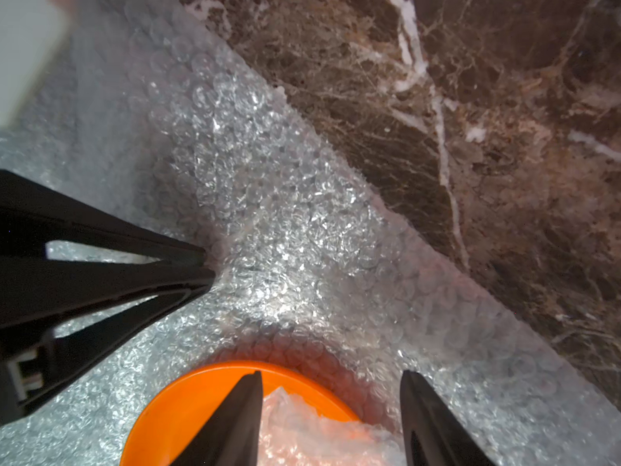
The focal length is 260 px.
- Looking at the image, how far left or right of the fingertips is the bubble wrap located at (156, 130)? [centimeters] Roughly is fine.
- Left: 10 cm.
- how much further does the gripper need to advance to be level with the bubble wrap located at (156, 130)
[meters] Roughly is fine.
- 0.10 m.
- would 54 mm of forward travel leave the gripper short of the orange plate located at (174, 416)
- No.
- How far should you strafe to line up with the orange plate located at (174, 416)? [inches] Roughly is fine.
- Left: 3 in.
